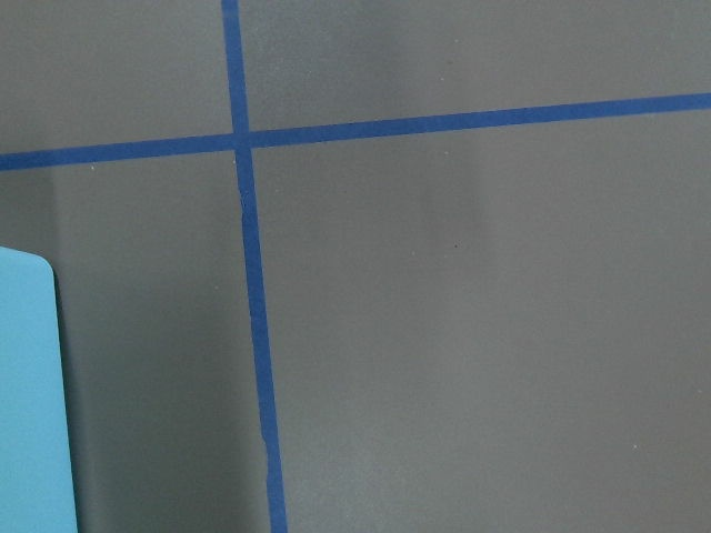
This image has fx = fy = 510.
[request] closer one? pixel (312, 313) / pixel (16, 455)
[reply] Pixel (16, 455).
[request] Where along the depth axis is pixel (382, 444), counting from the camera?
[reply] 319 mm.
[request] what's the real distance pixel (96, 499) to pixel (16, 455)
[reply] 79 mm.
